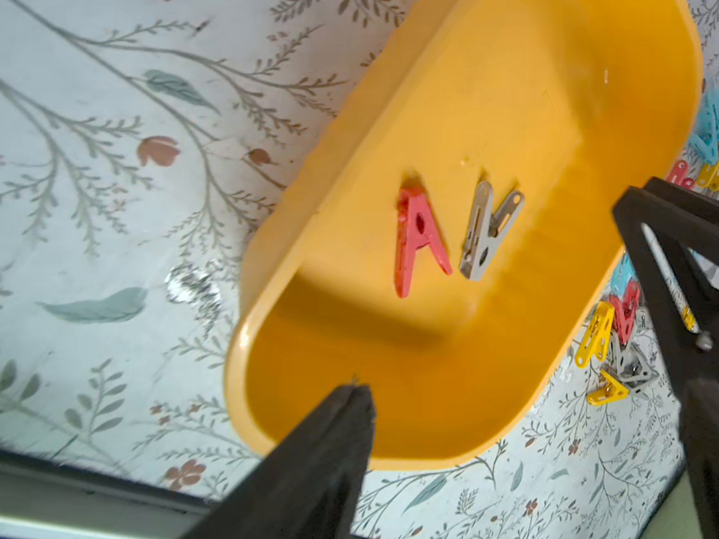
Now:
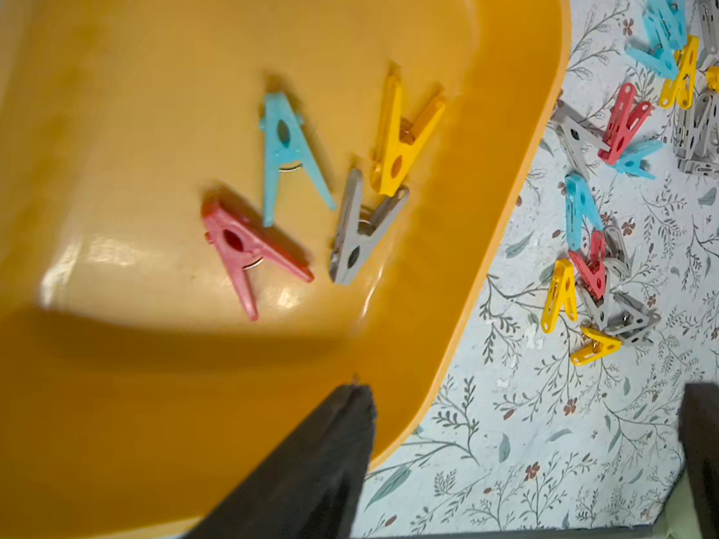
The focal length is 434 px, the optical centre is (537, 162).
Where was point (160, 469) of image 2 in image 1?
hidden
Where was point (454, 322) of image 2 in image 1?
[567, 329]
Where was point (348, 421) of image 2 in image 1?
on the gripper
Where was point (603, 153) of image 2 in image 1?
hidden
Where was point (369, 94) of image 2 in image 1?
[527, 128]
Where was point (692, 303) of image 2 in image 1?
hidden
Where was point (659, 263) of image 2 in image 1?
hidden
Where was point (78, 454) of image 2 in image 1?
[294, 385]
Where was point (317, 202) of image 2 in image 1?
[470, 207]
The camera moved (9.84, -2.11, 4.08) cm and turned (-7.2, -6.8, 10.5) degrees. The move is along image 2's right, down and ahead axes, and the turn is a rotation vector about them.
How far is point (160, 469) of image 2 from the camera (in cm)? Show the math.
Same point in image 1: hidden, so can't triangulate
Depth by eye ~ 16.0 cm
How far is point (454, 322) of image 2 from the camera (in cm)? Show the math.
Same point in image 1: (567, 329)
Lens distortion: small, but non-square pixels can throw off triangulation
Depth by eye ~ 20.6 cm
